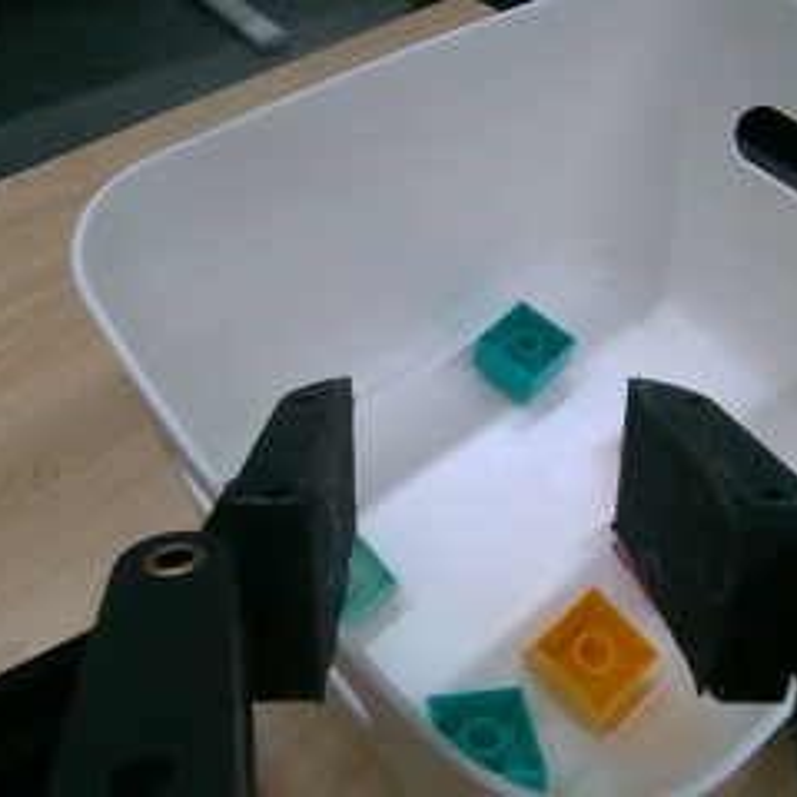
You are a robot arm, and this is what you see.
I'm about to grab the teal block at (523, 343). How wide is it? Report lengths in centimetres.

Roughly 3.4 centimetres.

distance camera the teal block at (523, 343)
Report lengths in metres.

Roughly 0.310 metres.

